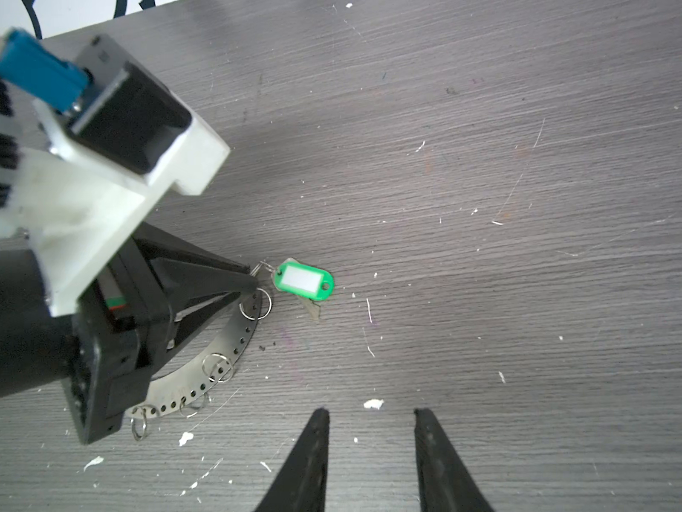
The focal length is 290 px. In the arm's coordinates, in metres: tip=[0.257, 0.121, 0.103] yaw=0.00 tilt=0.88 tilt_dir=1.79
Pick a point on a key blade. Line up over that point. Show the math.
Key blade: at (312, 308)
Going straight down, the gripper lands at: (409, 403)
Gap right in the image: about -0.069 m
Gap up in the image: about 0.060 m
Image right, in the arm's axes = (cos(yaw), sin(yaw)) = (cos(0.00), sin(0.00)) = (1.000, 0.000)
Image up, in the arm's axes = (-sin(yaw), cos(yaw)) = (0.000, 1.000)
Move = gap right * image right + gap up * image up = -0.069 * (1.000, 0.000) + 0.060 * (0.000, 1.000) = (-0.069, 0.060) m
Goal = tip + move = (0.257, 0.121) + (-0.069, 0.060) = (0.188, 0.181) m
Distance to move = sqrt((-0.069)^2 + 0.060^2) = 0.091 m
Already lined up (within 0.02 m)? 0.091 >= 0.02, so no
